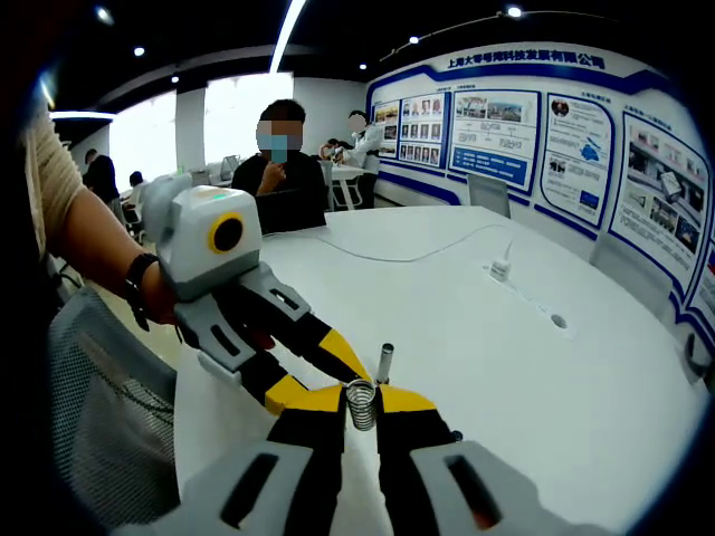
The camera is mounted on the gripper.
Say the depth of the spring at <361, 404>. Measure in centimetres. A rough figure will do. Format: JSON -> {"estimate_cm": 11}
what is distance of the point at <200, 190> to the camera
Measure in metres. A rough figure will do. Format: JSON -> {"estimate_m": 0.13}
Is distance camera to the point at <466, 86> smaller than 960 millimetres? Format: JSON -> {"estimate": false}
